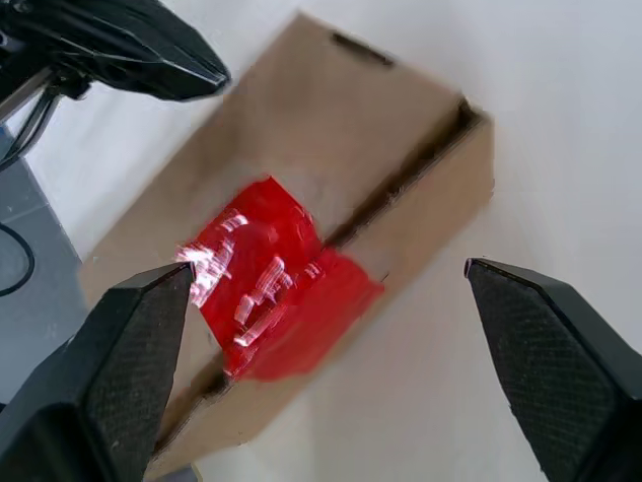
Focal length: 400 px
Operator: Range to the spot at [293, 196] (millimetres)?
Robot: Looks like 124 millimetres.
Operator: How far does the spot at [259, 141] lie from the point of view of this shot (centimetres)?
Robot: Maybe 13.8 centimetres.
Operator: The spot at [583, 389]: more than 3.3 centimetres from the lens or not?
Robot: yes
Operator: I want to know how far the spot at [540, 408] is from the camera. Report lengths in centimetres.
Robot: Depth: 7.3 centimetres.
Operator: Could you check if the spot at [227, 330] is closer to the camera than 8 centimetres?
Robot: no
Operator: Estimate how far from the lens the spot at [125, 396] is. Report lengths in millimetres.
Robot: The camera is 64 millimetres from the spot at [125, 396].
